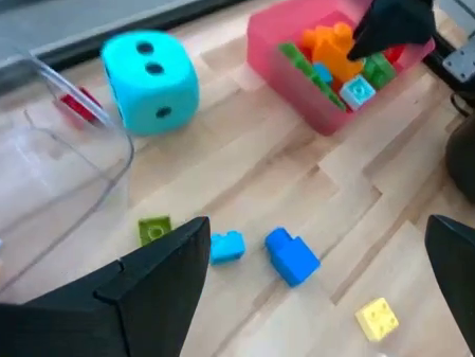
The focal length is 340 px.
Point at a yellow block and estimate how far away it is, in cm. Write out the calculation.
Location: (377, 319)
Opposite edges: (362, 329), (392, 311)
Apparent size = sqrt((392 - 362)^2 + (329 - 311)^2) = 35 px
True size: about 3.7 cm
Depth = focal length * true size / apparent size = 340 * 3.7 / 35 = 35.9 cm
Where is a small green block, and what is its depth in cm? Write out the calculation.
Location: (153, 226)
Opposite edges: (139, 232), (171, 227)
Apparent size = sqrt((171 - 139)^2 + (232 - 227)^2) = 32 px
True size: about 2.9 cm
Depth = focal length * true size / apparent size = 340 * 2.9 / 32 = 30.8 cm
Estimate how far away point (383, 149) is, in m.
0.488
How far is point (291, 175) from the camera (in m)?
0.424
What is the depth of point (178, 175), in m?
0.381
